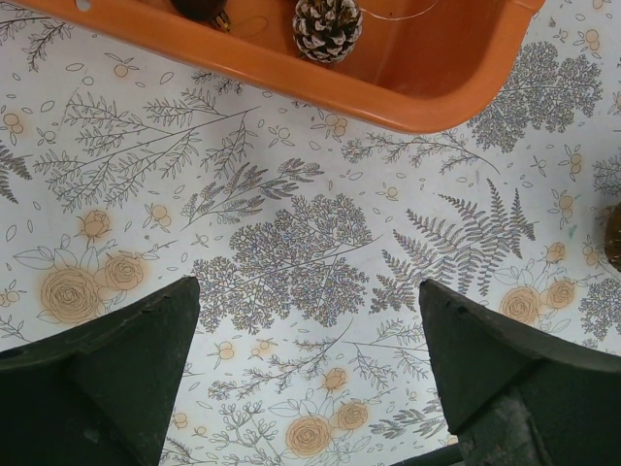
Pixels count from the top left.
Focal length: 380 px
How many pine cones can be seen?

There is one pine cone.

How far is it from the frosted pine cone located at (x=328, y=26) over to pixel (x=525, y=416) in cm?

About 22.5 cm.

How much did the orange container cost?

Can't tell from the photo.

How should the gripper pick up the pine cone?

Close gently around its sides so the scales don't snap off.

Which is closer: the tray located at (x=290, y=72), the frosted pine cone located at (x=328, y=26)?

The tray.

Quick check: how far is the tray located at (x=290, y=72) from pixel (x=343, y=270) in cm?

About 17.0 cm.

